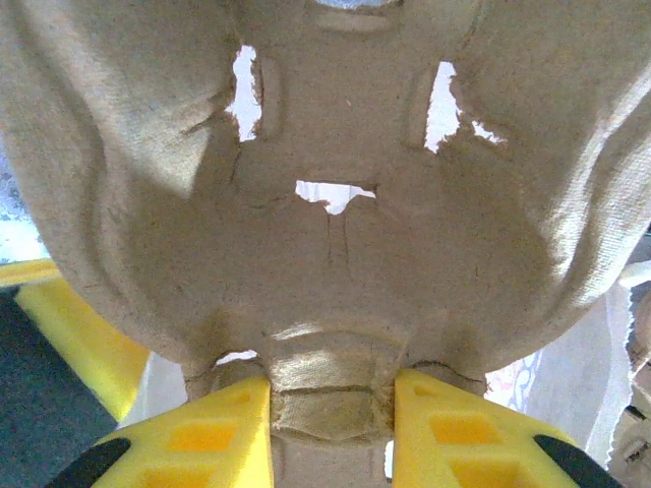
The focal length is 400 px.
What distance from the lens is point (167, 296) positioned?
0.09 metres

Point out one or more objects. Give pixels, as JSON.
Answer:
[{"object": "carrier", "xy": [336, 132]}]

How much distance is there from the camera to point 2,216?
0.54m

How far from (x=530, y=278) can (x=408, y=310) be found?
0.03 meters

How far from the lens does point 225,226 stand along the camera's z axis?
98 millimetres

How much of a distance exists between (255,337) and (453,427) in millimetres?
44

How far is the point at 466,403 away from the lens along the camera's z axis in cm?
7.4

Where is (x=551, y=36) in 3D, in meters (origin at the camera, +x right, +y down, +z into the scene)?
(0.038, -0.035, 0.067)

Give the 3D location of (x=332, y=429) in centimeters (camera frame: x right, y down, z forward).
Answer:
(0.1, 4.1, 8.7)

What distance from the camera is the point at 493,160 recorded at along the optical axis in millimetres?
85

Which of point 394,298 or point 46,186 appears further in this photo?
point 394,298

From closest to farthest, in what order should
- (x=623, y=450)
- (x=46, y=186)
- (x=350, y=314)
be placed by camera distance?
1. (x=46, y=186)
2. (x=350, y=314)
3. (x=623, y=450)

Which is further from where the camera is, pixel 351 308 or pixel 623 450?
pixel 623 450

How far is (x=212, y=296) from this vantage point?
0.09 meters

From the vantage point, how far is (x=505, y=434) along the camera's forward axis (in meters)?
0.06

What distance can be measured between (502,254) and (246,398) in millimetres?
62

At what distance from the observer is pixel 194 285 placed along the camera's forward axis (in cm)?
9.0

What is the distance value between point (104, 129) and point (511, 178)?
0.08 metres
